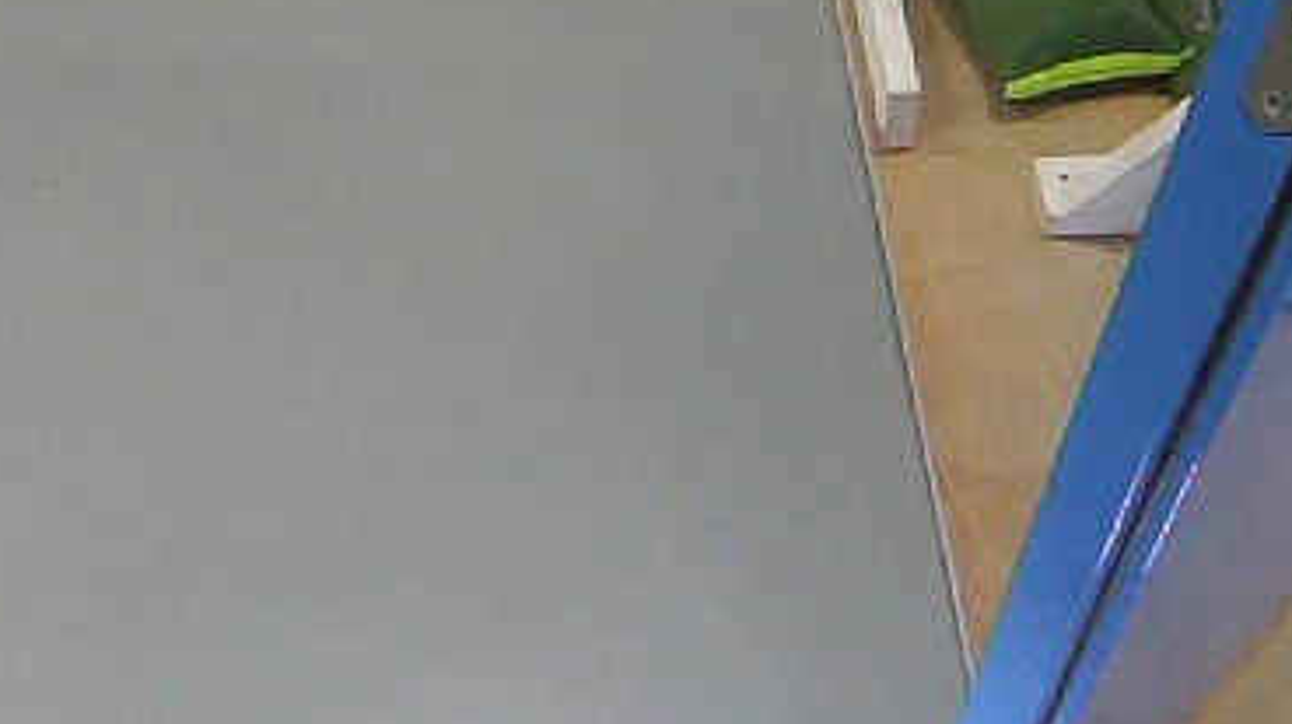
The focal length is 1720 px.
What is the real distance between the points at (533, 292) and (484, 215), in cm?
12.1
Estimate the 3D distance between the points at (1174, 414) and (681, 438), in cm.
90.2
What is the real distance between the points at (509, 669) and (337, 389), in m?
0.327
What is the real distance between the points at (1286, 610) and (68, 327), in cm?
112.3
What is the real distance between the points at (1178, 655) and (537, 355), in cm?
62.0
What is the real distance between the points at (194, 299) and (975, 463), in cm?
74.9
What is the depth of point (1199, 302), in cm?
61.1
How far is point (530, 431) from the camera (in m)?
1.564
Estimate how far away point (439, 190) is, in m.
1.763
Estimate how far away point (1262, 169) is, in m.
0.560
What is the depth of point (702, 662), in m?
1.418
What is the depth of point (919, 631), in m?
1.434
